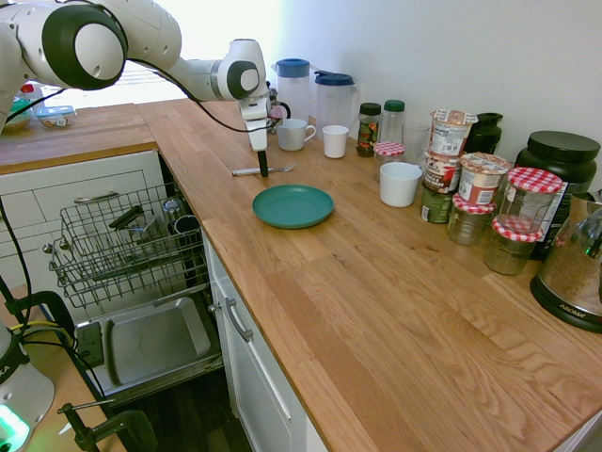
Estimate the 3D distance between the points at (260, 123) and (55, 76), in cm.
48.0
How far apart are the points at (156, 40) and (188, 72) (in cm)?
24.5
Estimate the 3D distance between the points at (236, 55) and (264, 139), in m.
0.203
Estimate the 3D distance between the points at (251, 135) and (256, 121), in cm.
3.7
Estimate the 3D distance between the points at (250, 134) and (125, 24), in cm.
39.2
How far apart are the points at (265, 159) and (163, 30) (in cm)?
43.3
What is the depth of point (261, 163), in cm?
100.0
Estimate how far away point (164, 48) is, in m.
0.625
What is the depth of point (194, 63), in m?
0.851
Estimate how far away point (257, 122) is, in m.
0.907
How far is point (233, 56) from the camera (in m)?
0.831
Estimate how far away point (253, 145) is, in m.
0.924
